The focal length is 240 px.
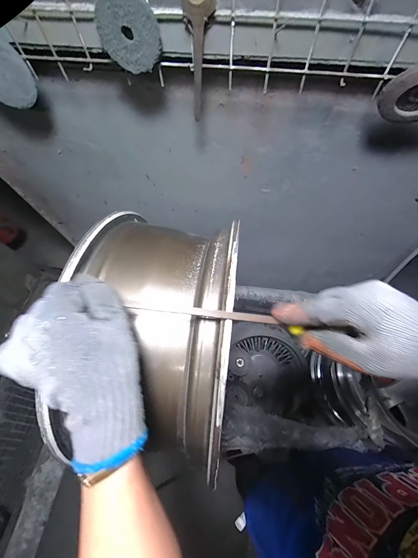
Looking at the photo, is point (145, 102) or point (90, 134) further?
point (90, 134)

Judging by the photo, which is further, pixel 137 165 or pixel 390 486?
pixel 137 165

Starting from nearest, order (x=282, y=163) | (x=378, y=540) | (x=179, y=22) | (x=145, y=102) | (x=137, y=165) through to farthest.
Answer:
(x=378, y=540)
(x=179, y=22)
(x=145, y=102)
(x=282, y=163)
(x=137, y=165)

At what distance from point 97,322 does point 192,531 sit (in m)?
1.154

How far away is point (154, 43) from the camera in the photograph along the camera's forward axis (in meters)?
0.327

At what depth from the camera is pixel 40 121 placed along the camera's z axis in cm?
52.4

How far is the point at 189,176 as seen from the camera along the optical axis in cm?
60.9

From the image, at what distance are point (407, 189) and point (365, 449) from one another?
0.567 meters

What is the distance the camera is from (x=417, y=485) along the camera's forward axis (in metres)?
0.252

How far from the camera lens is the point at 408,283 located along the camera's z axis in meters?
0.990

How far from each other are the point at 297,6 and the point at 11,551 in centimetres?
198.8

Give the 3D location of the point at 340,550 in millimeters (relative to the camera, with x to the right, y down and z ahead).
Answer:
(134, 275, 241)

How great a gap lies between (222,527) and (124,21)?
1.439 metres

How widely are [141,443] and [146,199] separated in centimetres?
63.2

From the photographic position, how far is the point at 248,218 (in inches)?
28.51

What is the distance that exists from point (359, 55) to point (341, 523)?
0.573 meters

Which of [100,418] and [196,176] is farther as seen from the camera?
[196,176]

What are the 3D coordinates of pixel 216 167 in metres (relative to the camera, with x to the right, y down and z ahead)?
(0.020, -0.269, 0.568)

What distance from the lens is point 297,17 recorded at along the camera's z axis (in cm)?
29.0

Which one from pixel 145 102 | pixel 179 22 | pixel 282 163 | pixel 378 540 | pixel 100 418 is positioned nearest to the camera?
pixel 100 418

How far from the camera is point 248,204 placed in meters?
0.666

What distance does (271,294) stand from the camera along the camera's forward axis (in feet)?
2.104

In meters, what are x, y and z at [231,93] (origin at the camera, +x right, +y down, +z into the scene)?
(0.041, -0.334, 0.423)
